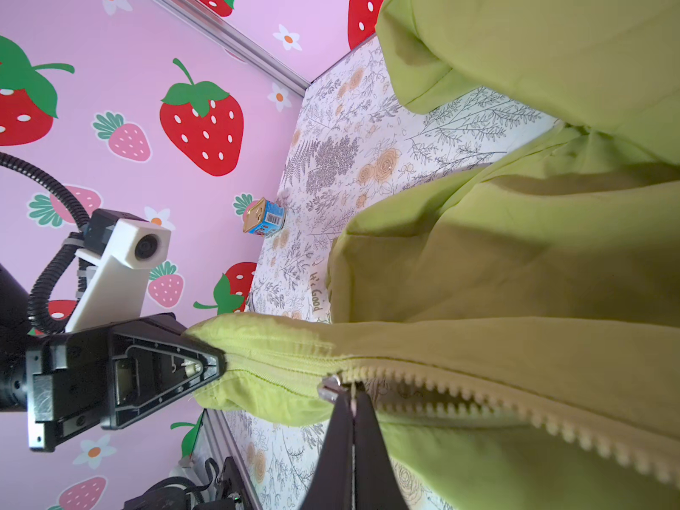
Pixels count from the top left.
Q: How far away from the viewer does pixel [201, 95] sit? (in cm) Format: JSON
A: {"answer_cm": 63.8}
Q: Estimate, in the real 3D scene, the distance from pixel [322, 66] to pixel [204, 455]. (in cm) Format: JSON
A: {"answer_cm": 84.6}
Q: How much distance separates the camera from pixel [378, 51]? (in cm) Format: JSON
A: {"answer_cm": 46.7}
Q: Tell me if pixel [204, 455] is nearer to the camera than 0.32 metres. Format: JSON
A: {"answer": false}
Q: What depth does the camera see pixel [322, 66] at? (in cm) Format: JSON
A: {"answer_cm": 65.9}
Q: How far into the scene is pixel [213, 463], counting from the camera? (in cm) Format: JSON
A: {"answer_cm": 53.2}
